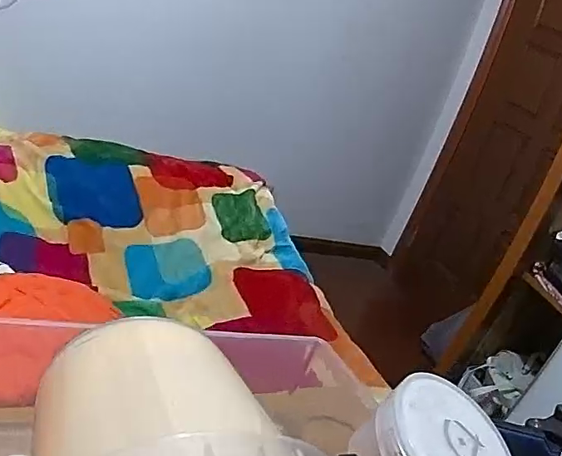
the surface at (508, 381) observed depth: 1.544m
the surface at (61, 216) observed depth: 0.763m
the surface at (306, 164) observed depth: 2.249m
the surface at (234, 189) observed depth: 0.910m
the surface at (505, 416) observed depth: 1.400m
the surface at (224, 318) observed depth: 0.698m
